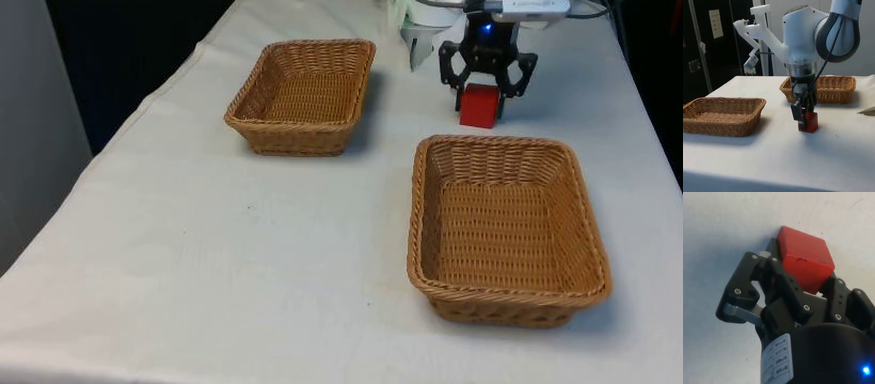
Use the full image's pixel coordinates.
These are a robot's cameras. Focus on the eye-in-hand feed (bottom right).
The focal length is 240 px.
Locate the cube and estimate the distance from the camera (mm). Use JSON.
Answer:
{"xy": [806, 252], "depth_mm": 227}

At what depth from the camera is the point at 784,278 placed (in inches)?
6.81

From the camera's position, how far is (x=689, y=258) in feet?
0.883

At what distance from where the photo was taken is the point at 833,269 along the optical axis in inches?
9.19

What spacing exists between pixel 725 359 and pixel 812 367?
32.8 cm

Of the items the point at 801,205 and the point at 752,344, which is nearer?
the point at 801,205

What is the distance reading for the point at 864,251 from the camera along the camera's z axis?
28.1 centimetres

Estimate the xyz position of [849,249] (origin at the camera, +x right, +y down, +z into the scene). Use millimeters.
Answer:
(78, -43, 278)

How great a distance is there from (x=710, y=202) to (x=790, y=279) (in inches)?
4.67

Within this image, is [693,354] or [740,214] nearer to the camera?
[740,214]

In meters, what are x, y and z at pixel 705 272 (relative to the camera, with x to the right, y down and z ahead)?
(-0.086, -0.018, 0.283)

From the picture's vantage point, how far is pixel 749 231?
25.3 cm

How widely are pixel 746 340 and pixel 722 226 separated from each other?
0.634 ft

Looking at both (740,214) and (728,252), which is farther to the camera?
(728,252)

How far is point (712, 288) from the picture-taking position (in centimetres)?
29.9

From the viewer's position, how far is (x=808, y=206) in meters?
0.240

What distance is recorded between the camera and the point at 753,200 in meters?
0.233

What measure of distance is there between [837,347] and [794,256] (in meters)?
0.115
